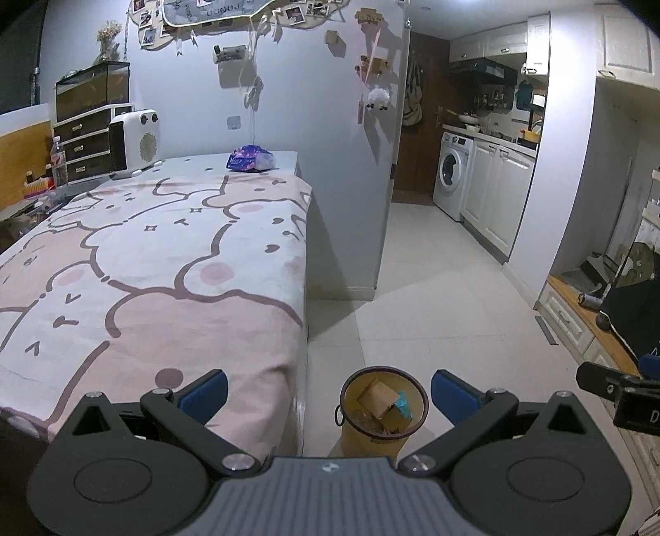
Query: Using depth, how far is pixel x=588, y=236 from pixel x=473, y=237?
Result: about 1.19 m
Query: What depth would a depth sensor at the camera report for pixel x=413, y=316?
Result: about 1.56 m
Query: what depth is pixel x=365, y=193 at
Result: about 1.31 m
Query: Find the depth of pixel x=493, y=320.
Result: about 1.56 m
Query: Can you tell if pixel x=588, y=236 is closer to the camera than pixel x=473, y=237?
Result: yes
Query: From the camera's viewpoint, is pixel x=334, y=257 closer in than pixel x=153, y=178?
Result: no
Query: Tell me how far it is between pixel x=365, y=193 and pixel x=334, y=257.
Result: about 0.36 m
